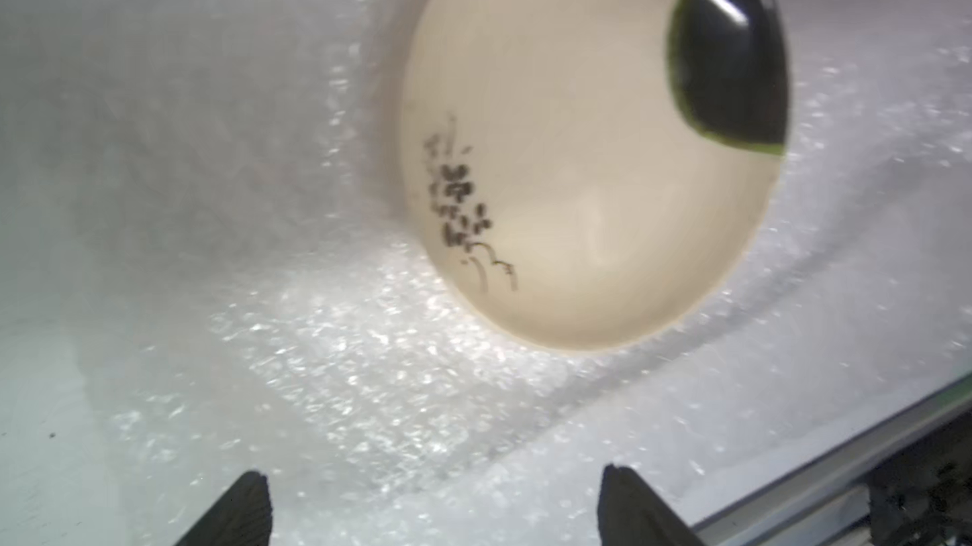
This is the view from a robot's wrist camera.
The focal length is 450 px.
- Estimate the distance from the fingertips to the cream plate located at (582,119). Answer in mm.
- around 133 millimeters
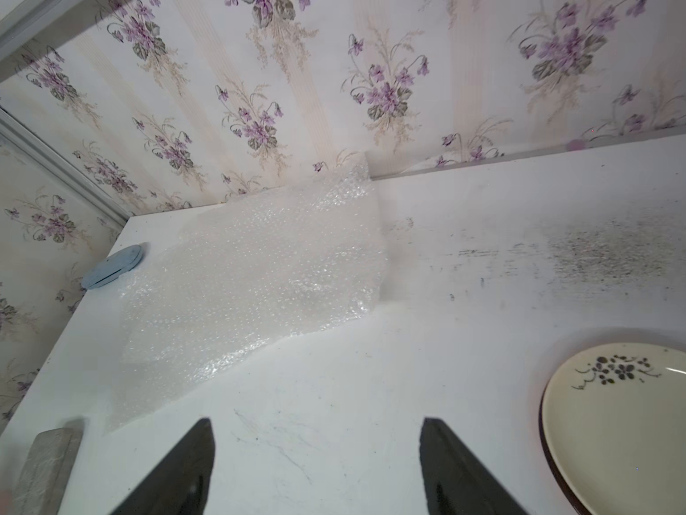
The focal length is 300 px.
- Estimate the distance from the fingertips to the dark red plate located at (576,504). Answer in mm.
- around 298 millimeters
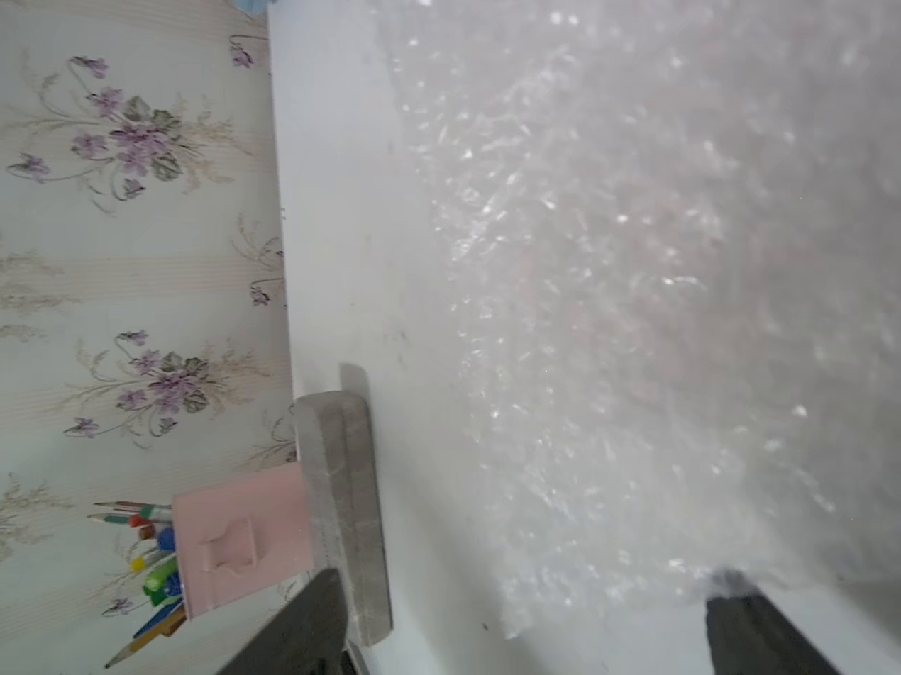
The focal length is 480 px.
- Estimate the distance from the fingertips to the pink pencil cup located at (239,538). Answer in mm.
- around 353 millimeters
